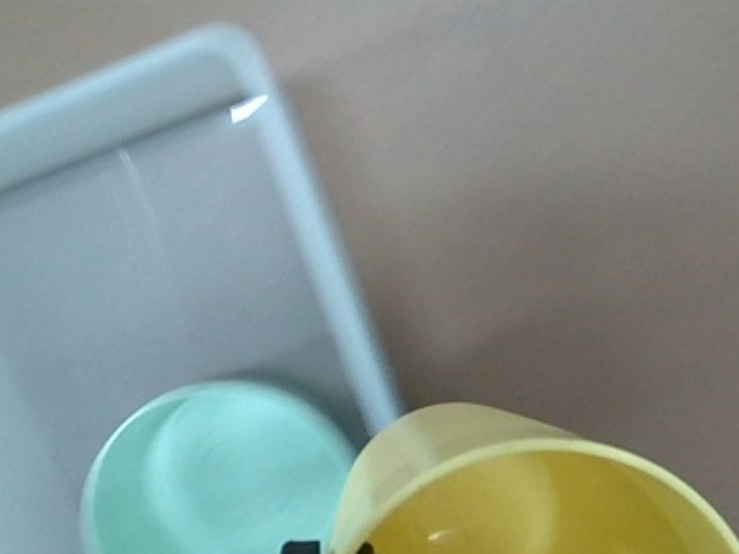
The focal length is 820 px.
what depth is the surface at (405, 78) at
35 cm
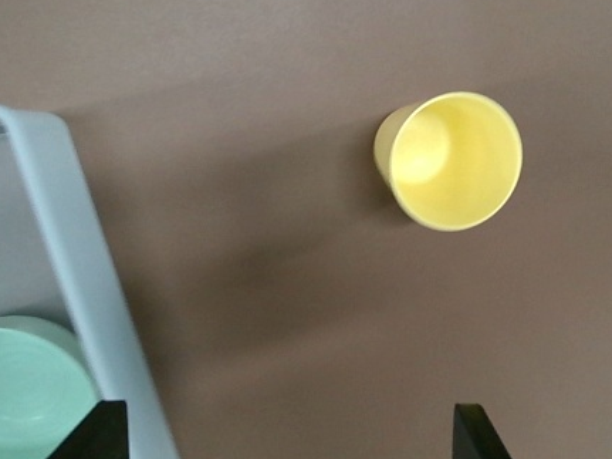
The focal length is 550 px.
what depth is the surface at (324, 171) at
37 cm
